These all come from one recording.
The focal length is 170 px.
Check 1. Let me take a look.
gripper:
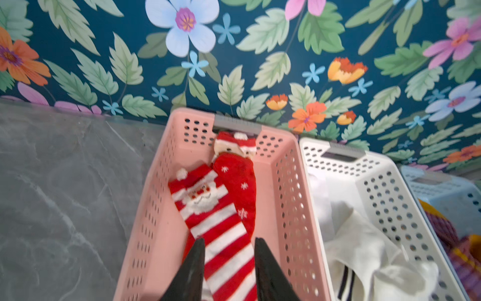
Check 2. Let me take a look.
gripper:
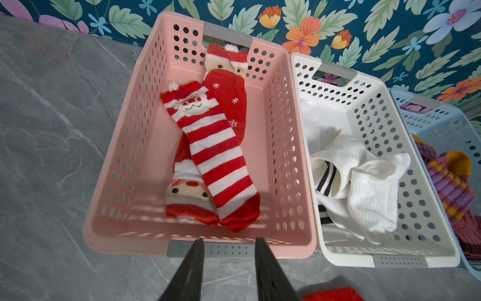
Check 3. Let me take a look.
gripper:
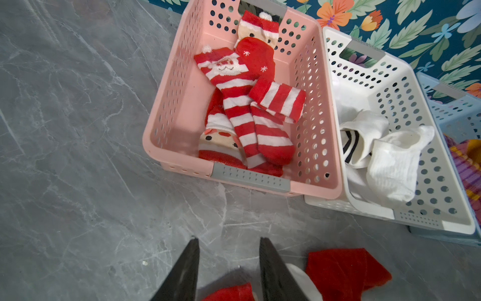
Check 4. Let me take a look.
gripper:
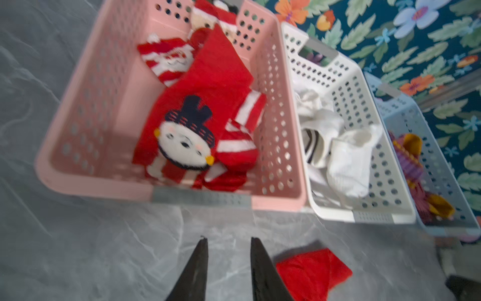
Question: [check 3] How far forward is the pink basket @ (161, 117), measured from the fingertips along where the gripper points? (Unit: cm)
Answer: about 10.8 cm

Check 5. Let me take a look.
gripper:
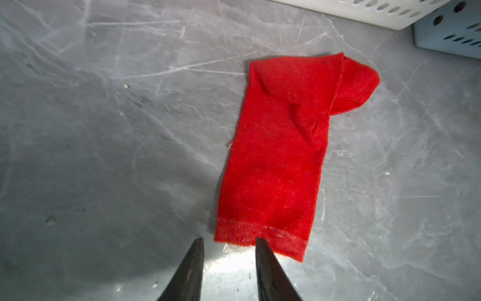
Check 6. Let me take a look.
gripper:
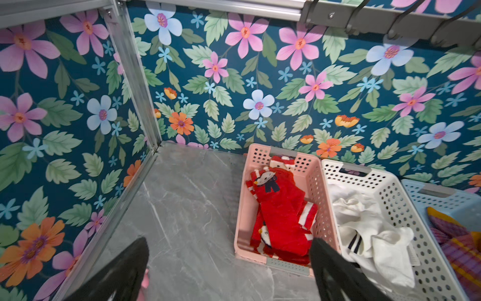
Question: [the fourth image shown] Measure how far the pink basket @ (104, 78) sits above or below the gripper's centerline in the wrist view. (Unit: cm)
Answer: 7.4 cm up

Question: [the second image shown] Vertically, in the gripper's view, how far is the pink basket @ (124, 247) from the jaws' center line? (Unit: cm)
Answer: 3.4 cm down

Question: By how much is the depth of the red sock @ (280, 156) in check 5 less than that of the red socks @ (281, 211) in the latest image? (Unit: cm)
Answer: 26.4 cm

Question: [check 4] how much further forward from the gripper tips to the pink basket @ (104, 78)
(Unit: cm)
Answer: about 11.1 cm

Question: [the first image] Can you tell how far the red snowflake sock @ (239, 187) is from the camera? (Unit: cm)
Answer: about 28.5 cm

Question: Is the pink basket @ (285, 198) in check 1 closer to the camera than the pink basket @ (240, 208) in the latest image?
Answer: yep

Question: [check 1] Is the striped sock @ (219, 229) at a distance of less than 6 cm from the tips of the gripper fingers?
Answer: nope

